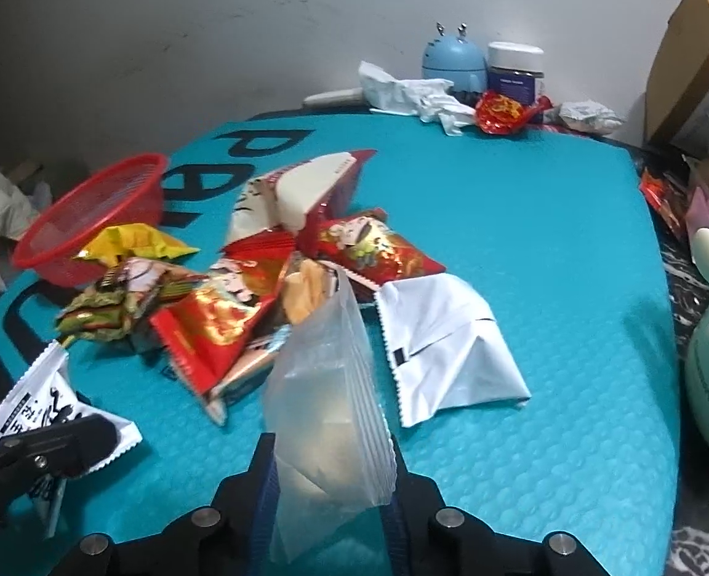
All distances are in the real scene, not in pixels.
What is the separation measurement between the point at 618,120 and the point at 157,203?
1.629 ft

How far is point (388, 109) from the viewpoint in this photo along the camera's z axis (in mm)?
448

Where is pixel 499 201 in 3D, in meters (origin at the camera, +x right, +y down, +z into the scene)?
(0.107, -0.067, 0.263)

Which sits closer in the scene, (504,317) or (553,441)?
(553,441)

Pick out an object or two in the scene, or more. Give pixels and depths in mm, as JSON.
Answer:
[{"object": "white foil packet", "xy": [446, 344], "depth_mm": 138}]

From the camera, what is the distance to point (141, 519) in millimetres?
126

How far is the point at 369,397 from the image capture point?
0.107 metres

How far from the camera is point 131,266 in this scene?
0.181 m

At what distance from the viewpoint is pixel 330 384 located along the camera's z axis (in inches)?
4.44

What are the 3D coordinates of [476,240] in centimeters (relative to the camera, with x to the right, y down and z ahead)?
(7.7, -3.2, 23.2)

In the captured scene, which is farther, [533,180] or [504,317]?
[533,180]

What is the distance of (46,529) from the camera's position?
0.320 feet

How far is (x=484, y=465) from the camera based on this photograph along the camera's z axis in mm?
128

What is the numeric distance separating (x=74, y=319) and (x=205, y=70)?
2.100ft

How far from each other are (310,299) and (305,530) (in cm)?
11.0

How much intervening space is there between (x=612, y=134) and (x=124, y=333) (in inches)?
20.18

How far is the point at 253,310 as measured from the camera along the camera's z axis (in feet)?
0.523

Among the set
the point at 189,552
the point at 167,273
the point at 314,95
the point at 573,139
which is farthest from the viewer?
the point at 314,95
